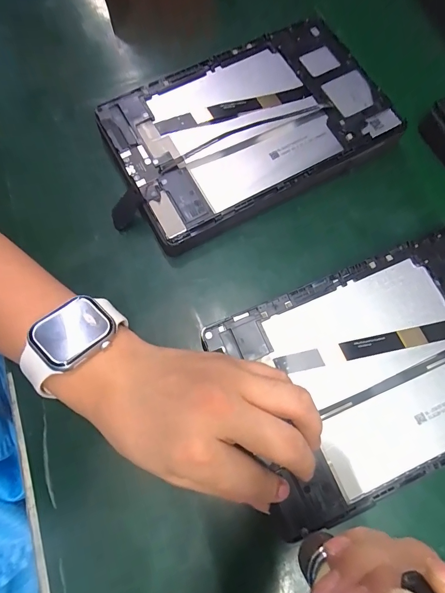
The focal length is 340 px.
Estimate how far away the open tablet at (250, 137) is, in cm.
30.2
